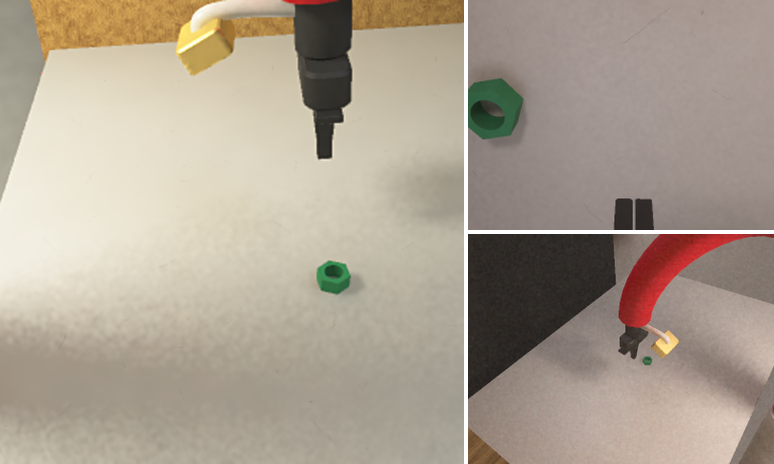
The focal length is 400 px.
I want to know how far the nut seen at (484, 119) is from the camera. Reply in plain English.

Somewhere near 0.206 metres.

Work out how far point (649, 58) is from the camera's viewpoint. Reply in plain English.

0.191 metres from the camera.

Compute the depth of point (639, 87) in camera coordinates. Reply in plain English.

The camera is 0.199 metres from point (639, 87).

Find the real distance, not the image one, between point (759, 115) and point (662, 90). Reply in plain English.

0.051 metres

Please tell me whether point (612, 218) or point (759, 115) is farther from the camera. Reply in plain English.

Point (612, 218) is further.

